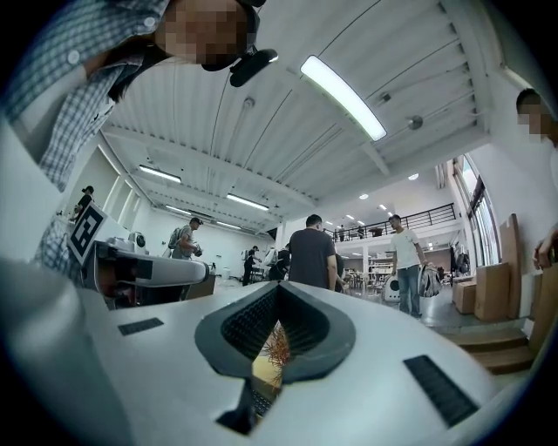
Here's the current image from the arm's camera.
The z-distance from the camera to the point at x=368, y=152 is 152 centimetres.
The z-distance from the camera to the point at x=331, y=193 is 299 centimetres.
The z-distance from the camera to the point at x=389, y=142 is 144 centimetres.
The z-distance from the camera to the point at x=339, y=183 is 258 centimetres.
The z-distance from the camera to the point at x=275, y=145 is 193 centimetres.
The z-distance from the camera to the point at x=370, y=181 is 217 centimetres.
